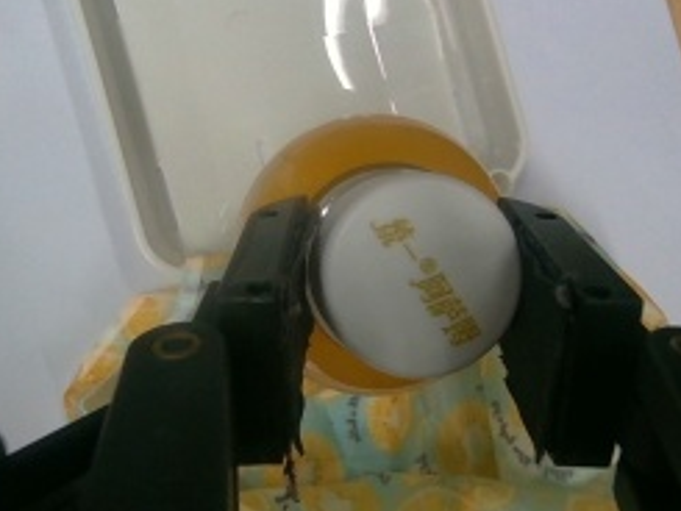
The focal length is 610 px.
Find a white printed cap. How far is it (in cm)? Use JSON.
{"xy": [415, 273], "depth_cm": 9.3}
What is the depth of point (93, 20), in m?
0.301
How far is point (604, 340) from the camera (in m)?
0.077
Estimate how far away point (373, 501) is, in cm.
29.5
